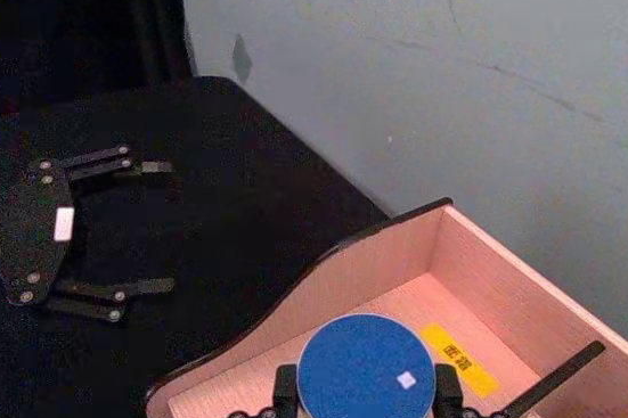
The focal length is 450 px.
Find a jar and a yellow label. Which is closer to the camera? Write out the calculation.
Jar: at (361, 383), depth ≈ 15.3 cm
Yellow label: at (461, 355), depth ≈ 24.7 cm
Comparison: 15.3 < 24.7
Answer: jar
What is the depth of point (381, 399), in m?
0.150
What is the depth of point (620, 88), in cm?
24.4
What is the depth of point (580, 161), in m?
0.280
